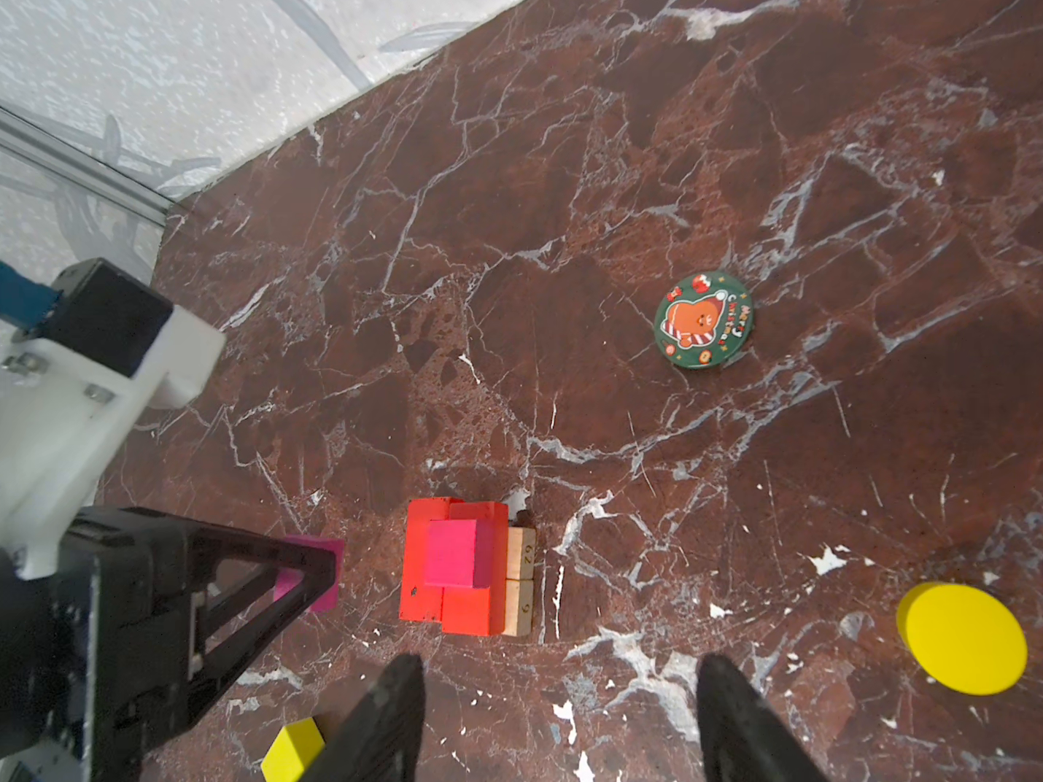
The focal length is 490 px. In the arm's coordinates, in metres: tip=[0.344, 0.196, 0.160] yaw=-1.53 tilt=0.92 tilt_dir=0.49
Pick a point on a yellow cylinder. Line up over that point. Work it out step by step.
Yellow cylinder: pixel (963, 641)
Where the gripper would land: (717, 622)
Gap right in the image ≈ 0.082 m
Gap up in the image ≈ -0.001 m
Image right, in the arm's axes = (cos(yaw), sin(yaw)) = (cos(-1.53), sin(-1.53)) = (0.041, -0.999)
Image up, in the arm's axes = (-sin(yaw), cos(yaw)) = (0.999, 0.041)
Move = gap right · image right + gap up · image up = 0.082 · (0.041, -0.999) + (-0.001) · (0.999, 0.041) = (0.002, -0.082) m
New position = tip + move = (0.344, 0.196) + (0.002, -0.082) = (0.346, 0.114) m
Length of the move = √(0.002² + (-0.082)²) = 0.082 m
Lined up before moving (within 0.02 m)? 0.082 ≥ 0.02, so no
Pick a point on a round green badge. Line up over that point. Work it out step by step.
Round green badge: pixel (704, 320)
Where the gripper would land: (717, 622)
Gap right in the image ≈ 0.010 m, ignoring height (the point only appears left of the landing spot because of the viewpoint)
Gap up in the image ≈ 0.132 m
Image right, in the arm's axes = (cos(yaw), sin(yaw)) = (cos(-1.53), sin(-1.53)) = (0.041, -0.999)
Image up, in the arm's axes = (-sin(yaw), cos(yaw)) = (0.999, 0.041)
Move = gap right · image right + gap up · image up = 0.010 · (0.041, -0.999) + 0.132 · (0.999, 0.041) = (0.132, -0.005) m
New position = tip + move = (0.344, 0.196) + (0.132, -0.005) = (0.476, 0.191) m
Length of the move = √(0.132² + (-0.005)²) = 0.132 m
Lined up before moving (within 0.02 m)? 0.132 ≥ 0.02, so no
